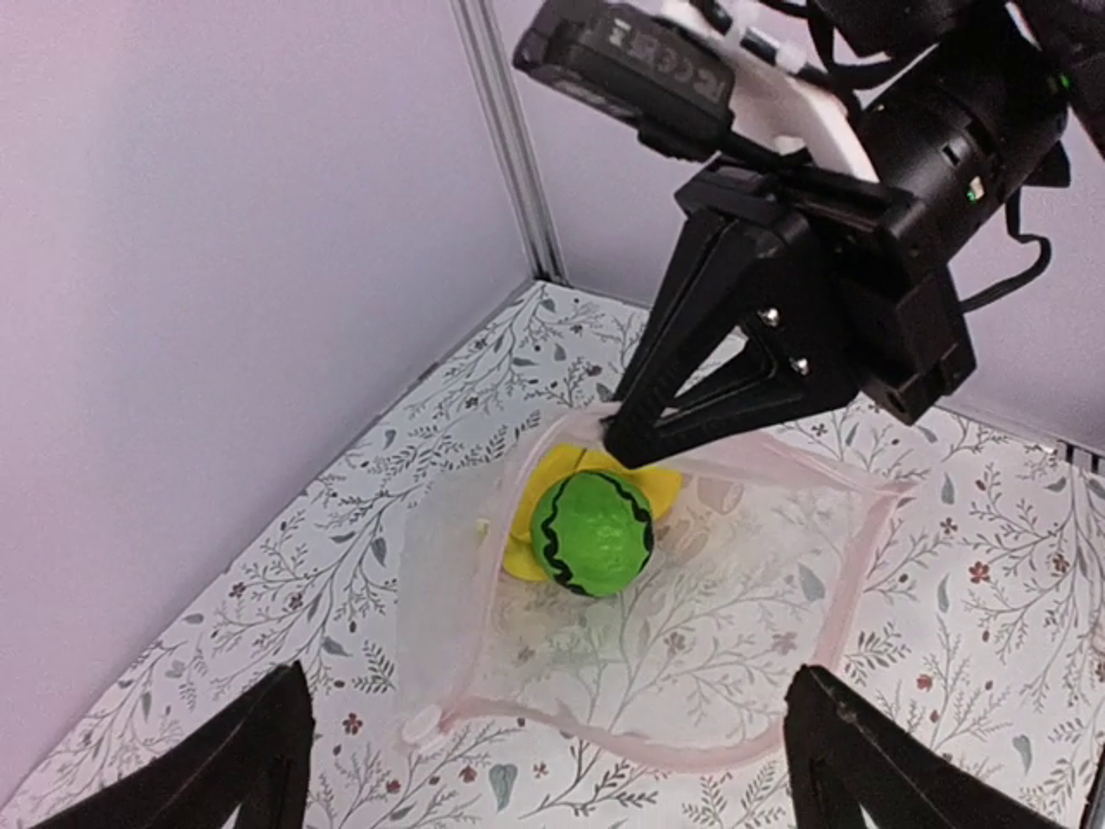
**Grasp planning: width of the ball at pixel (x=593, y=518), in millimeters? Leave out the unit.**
74

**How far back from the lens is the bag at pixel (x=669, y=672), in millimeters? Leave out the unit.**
362

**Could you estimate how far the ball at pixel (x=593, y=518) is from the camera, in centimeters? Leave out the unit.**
34.2

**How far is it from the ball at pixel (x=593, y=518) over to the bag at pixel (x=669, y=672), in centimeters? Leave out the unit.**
12.6

